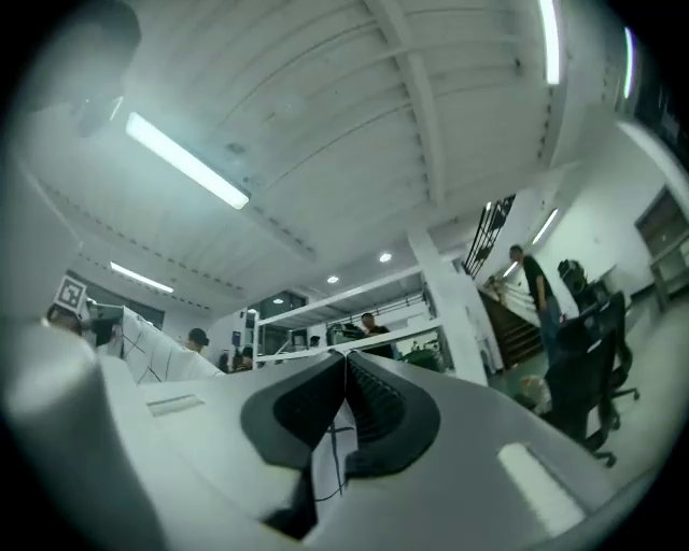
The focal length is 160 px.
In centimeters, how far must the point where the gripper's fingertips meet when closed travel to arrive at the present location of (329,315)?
183.3

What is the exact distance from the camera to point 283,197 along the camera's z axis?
1553 millimetres

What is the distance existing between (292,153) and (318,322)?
1906mm

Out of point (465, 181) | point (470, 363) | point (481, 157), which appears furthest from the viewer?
point (465, 181)

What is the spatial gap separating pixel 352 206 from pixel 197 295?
391.7 centimetres

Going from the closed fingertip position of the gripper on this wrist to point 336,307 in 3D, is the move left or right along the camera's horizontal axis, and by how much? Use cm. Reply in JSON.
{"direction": "left", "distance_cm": 11.2}

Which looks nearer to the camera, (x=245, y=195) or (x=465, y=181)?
(x=245, y=195)

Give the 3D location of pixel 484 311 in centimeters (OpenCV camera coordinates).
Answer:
(272.5, 78.0, 262.5)

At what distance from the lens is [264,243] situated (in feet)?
6.846

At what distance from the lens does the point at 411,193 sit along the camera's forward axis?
175.1cm

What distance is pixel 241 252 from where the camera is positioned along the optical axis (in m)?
2.133

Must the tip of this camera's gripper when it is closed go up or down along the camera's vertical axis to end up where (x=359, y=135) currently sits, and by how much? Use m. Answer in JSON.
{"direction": "up", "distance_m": 1.225}

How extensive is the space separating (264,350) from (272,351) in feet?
1.311

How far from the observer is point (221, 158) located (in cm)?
101.8

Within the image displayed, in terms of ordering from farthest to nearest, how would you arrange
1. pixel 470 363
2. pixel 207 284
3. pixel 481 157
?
pixel 207 284, pixel 481 157, pixel 470 363

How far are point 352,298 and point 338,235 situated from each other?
41.63 inches

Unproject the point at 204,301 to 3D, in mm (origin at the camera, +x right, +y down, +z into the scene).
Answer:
(-3597, 735, 3236)

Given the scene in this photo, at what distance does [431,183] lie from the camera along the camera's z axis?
1.570 meters

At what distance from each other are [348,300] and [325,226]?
3.421 feet

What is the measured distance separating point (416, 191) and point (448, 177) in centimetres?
43.4

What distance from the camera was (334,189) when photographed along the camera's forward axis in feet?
5.240

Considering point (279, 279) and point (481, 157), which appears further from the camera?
point (279, 279)

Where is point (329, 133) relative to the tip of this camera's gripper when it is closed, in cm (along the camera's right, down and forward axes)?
(-14.3, -119.9, 99.0)

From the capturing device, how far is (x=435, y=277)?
1506 mm

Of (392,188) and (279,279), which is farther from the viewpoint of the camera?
(279,279)

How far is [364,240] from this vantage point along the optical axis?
215.4 centimetres

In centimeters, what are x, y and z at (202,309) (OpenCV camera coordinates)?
(-398.9, 101.7, 352.6)
